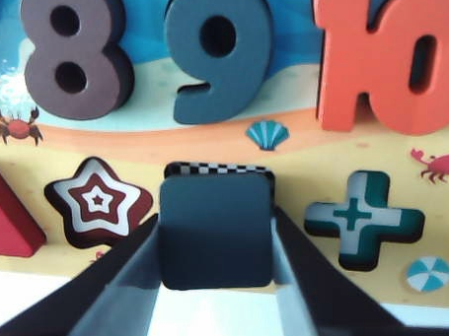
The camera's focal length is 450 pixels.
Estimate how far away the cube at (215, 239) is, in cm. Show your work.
Real span ≈ 3.0 cm
Endpoints: (214, 174), (217, 286)
Span in the image = √((217 − 214)² + (286 − 174)²) = 112 px
Depth = focal length × real span ÷ span in the image = 450 × 3.0 ÷ 112 = 12.1 cm
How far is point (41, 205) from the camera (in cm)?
14.1
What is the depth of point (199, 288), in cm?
12.0
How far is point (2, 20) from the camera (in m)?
0.12
